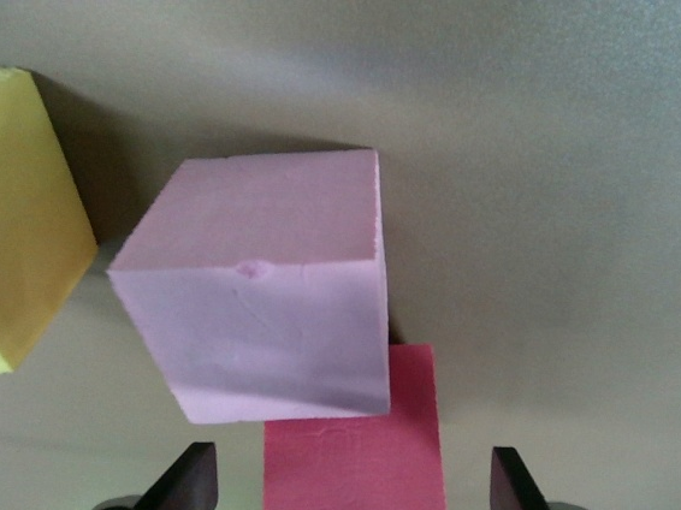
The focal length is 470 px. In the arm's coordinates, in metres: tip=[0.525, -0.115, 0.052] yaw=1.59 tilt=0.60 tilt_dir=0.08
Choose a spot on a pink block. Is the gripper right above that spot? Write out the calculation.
Pink block: at (260, 301)
Spot straight below the gripper: (354, 470)
Gap right in the image ≈ -0.017 m
Gap up in the image ≈ 0.080 m
Image right, in the arm's axes = (cos(yaw), sin(yaw)) = (cos(1.59), sin(1.59)) = (-0.019, 1.000)
Image up, in the arm's axes = (-sin(yaw), cos(yaw)) = (-1.000, -0.019)
Move = gap right × image right + gap up × image up = -0.017 × (-0.019, 1.000) + 0.080 × (-1.000, -0.019) = (-0.080, -0.019) m
New position = tip + move = (0.525, -0.115) + (-0.080, -0.019) = (0.445, -0.134) m
Distance to move = √((-0.080)² + (-0.019)²) = 0.082 m
Lined up (within 0.02 m)? 0.082 ≥ 0.02, so no
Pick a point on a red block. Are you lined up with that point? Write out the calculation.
Red block: at (354, 438)
Spot straight below the gripper: (354, 470)
Gap right in the image ≈ 0.000 m
Gap up in the image ≈ 0.014 m
Image right, in the arm's axes = (cos(yaw), sin(yaw)) = (cos(1.59), sin(1.59)) = (-0.019, 1.000)
Image up, in the arm's axes = (-sin(yaw), cos(yaw)) = (-1.000, -0.019)
Move = gap right × image right + gap up × image up = 0.000 × (-0.019, 1.000) + 0.014 × (-1.000, -0.019) = (-0.014, 0.000) m
New position = tip + move = (0.525, -0.115) + (-0.014, 0.000) = (0.511, -0.115) m
Distance to move = √((-0.014)² + 0.000²) = 0.014 m
Lined up (within 0.02 m)? 0.014 < 0.02, so yes
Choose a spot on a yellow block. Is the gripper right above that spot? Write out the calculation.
Yellow block: at (33, 264)
Spot straight below the gripper: (354, 470)
Gap right in the image ≈ -0.090 m
Gap up in the image ≈ 0.075 m
Image right, in the arm's axes = (cos(yaw), sin(yaw)) = (cos(1.59), sin(1.59)) = (-0.019, 1.000)
Image up, in the arm's axes = (-sin(yaw), cos(yaw)) = (-1.000, -0.019)
Move = gap right × image right + gap up × image up = -0.090 × (-0.019, 1.000) + 0.075 × (-1.000, -0.019) = (-0.073, -0.091) m
New position = tip + move = (0.525, -0.115) + (-0.073, -0.091) = (0.452, -0.206) m
Distance to move = √((-0.073)² + (-0.091)²) = 0.117 m
Lined up (within 0.02 m)? 0.117 ≥ 0.02, so no
